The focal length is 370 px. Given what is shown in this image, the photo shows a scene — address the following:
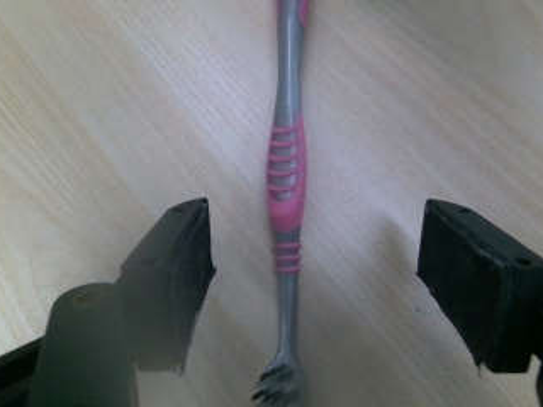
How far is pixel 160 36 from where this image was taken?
0.448 feet

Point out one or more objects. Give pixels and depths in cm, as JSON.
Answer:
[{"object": "toothbrush", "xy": [289, 170], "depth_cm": 11.8}]

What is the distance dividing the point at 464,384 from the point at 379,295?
0.036 m

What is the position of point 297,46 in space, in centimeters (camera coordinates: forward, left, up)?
(13.2, -0.9, 5.6)

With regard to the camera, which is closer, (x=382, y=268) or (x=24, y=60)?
(x=382, y=268)

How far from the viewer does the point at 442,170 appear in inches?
4.81

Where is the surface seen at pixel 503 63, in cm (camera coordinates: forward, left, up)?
(12.8, -8.2, 5.0)

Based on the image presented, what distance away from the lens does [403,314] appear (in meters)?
0.114

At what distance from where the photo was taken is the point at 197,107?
0.428ft

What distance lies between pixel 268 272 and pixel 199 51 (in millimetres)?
83

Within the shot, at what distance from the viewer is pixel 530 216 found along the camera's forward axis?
11.8 centimetres

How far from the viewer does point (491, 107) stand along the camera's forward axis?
12.5 cm

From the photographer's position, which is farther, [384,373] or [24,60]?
[24,60]

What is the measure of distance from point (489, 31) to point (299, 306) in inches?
4.68

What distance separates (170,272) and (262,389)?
65mm

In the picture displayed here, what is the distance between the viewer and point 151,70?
13.4cm

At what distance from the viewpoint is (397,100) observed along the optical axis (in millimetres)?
127
